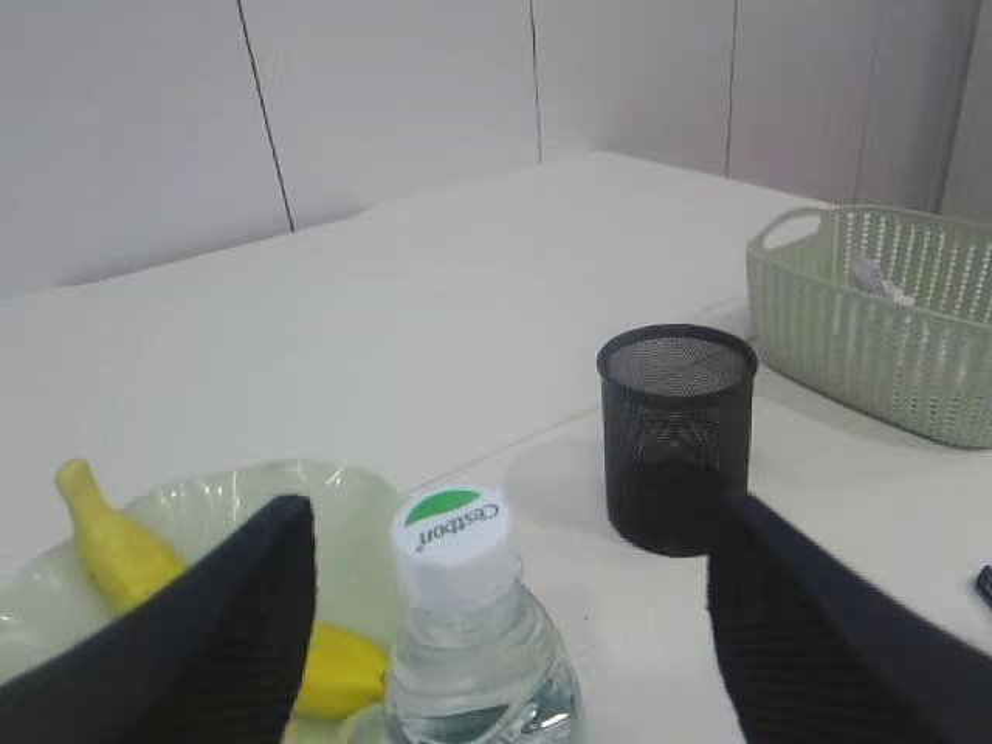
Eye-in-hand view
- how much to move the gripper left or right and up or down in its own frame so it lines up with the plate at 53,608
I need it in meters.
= left 0.221, then down 0.183
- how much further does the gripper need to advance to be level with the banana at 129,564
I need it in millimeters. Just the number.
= 212
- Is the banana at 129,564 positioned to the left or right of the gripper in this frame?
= left
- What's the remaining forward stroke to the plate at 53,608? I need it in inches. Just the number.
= 8.0
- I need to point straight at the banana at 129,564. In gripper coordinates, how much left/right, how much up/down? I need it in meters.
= left 0.184, then down 0.163
